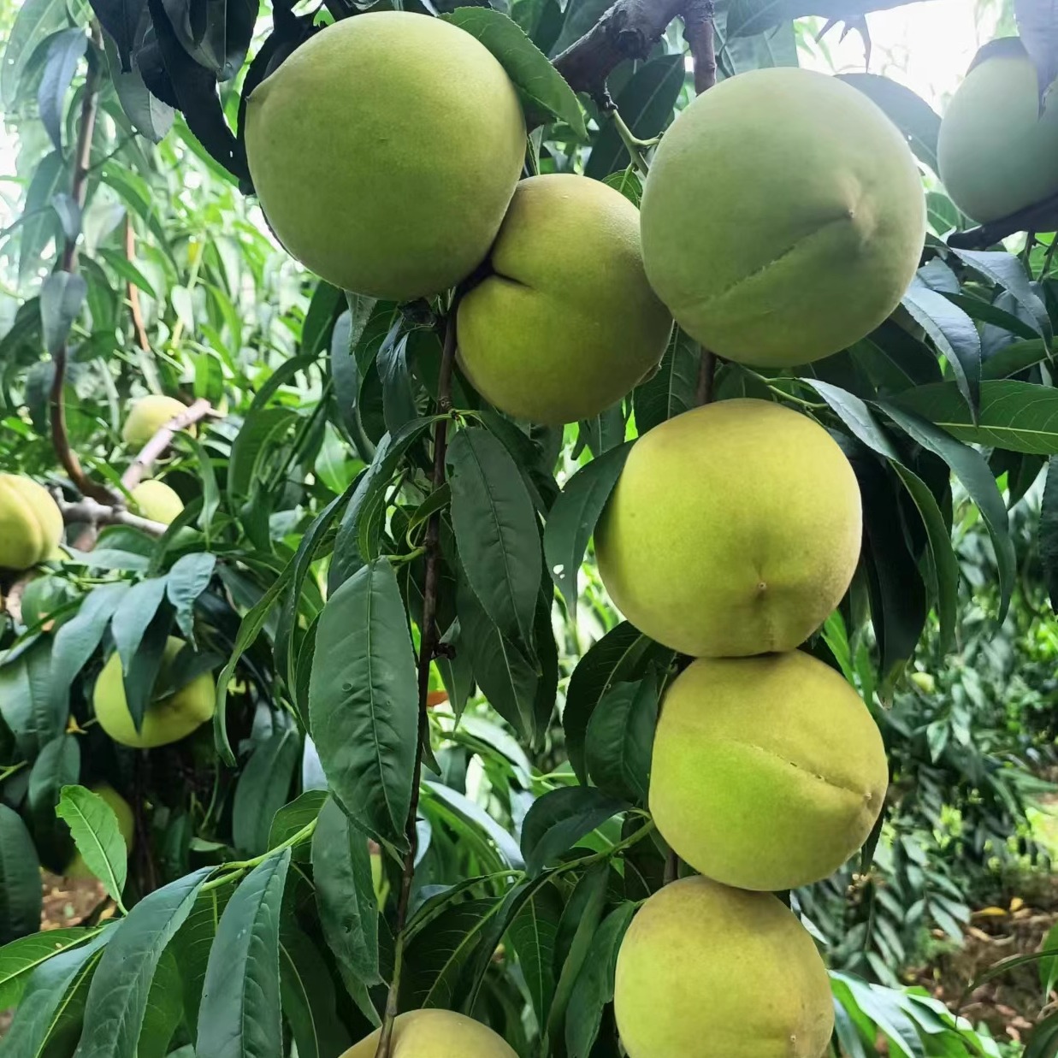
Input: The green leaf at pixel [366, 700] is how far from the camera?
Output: 44.9 centimeters
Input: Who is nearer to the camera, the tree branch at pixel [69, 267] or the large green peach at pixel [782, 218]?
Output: the large green peach
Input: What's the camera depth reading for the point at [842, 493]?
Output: 43.3 centimeters
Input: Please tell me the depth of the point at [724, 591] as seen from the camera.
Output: 42.2 centimeters
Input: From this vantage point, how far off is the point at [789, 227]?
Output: 41.8 centimeters
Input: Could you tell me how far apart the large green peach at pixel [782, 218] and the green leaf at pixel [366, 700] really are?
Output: 19.2 centimeters
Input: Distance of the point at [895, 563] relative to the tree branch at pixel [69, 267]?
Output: 61.0 centimeters
